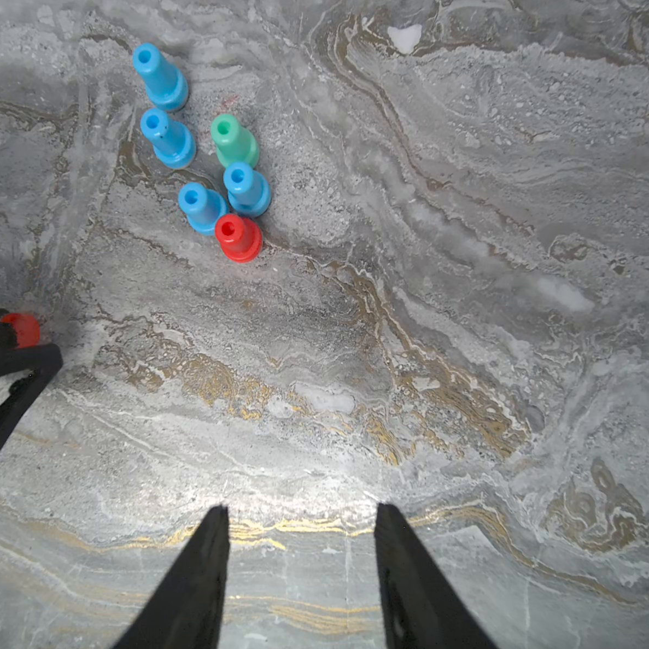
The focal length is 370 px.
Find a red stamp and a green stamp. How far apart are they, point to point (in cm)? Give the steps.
Red stamp: at (239, 238), depth ≈ 20.7 cm
Green stamp: at (234, 143), depth ≈ 21.2 cm
Gap in the image plane ≈ 5.2 cm
Depth gap = 21.2 - 20.7 = 0.5 cm
Distance = √(gap in the image plane² + depth gap²) = √(5.2² + 0.5²) = 5.2 cm
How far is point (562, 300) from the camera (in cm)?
22.2
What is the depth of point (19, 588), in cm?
24.7
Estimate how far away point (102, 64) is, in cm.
25.6
